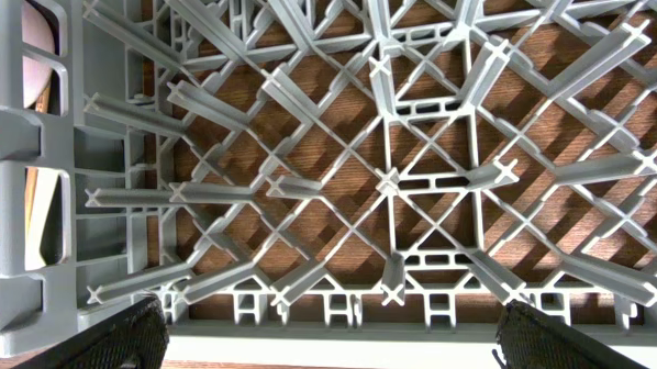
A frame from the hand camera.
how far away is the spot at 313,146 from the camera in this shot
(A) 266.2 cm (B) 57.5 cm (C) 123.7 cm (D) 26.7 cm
D
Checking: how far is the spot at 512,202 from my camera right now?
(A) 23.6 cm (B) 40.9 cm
A
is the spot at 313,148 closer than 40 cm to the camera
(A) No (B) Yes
B
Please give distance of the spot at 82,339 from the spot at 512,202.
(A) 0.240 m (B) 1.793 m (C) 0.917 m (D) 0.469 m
A
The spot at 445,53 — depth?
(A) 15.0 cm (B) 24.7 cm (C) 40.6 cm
B
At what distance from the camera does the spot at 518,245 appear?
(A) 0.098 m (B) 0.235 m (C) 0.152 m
B
